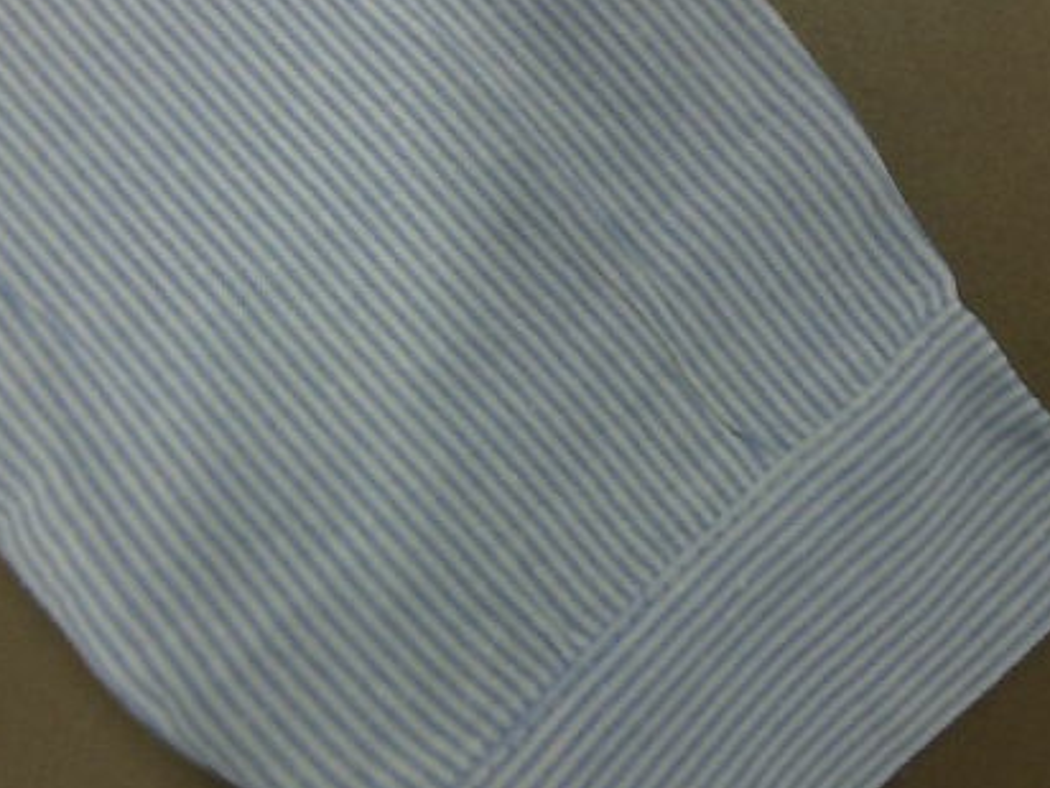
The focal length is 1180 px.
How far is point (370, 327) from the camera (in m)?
0.168
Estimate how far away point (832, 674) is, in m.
0.167
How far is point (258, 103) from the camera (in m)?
0.172
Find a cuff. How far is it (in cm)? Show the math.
Pixel: (911, 549)
Opposite edges: (682, 559), (894, 769)
Size in pixels = sqrt((894 - 682)^2 + (769 - 559)^2) = 298 px
Physical size: about 4.2 cm
Distance = focal length * physical size / size in pixels = 1180 * 4.2 / 298 = 16.6 cm
